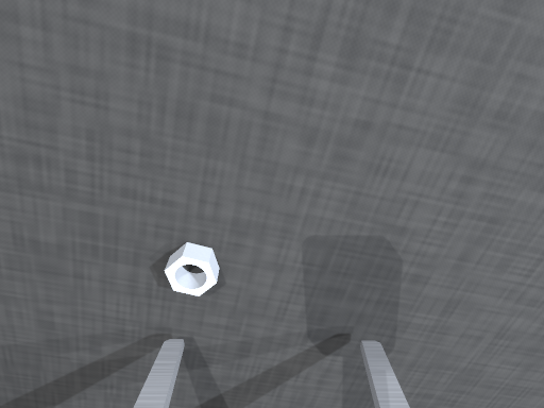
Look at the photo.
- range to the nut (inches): 5
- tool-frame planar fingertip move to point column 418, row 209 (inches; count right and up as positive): 2, 2
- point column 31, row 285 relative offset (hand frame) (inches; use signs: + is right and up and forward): -4, 1, 0
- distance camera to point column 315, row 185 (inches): 4
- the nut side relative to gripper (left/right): left
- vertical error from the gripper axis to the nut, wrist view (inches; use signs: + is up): 1
